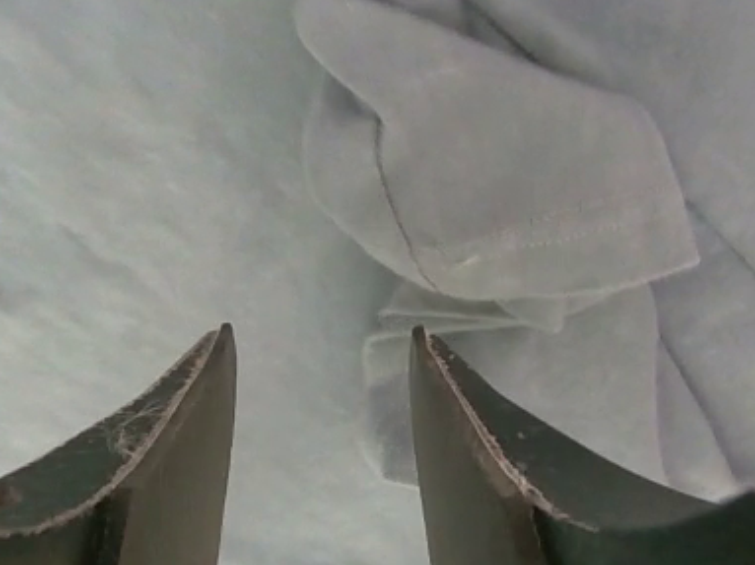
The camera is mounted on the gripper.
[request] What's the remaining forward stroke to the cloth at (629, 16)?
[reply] 3.6in
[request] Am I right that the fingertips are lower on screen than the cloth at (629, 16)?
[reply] yes
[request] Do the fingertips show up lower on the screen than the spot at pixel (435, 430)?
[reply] no
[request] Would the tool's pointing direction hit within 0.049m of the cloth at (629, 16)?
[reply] no
